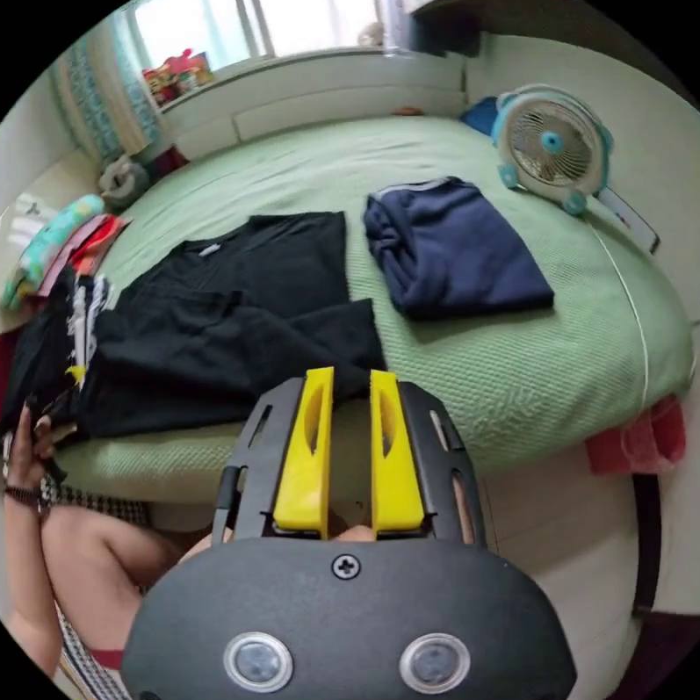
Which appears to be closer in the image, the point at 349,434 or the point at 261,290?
the point at 349,434

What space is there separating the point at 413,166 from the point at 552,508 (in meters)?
1.067

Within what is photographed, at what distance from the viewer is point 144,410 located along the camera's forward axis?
0.946 feet

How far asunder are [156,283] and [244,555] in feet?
1.939

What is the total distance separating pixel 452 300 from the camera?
26.7cm

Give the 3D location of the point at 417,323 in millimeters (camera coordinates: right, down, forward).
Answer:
(81, -33, 289)

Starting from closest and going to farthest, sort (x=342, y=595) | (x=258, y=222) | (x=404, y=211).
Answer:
(x=342, y=595) < (x=404, y=211) < (x=258, y=222)

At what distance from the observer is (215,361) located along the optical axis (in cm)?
29.5

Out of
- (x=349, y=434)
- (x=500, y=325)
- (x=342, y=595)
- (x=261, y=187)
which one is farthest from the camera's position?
(x=261, y=187)

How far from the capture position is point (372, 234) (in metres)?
0.341

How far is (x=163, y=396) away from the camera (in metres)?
0.294

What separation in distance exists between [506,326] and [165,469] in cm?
50.0

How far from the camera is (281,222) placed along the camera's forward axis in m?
0.445

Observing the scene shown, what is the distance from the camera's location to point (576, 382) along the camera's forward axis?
23.6cm

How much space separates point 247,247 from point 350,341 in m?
0.309

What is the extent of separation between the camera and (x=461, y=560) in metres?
0.038

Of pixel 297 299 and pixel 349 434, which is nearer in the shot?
pixel 349 434

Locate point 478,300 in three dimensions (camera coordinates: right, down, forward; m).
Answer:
(0.154, -0.063, 0.273)

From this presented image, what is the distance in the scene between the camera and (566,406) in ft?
0.764

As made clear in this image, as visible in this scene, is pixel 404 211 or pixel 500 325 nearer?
pixel 500 325

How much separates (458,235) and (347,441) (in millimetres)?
325

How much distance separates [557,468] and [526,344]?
653mm

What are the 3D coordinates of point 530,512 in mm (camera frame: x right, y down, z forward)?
(548, 471, 511)
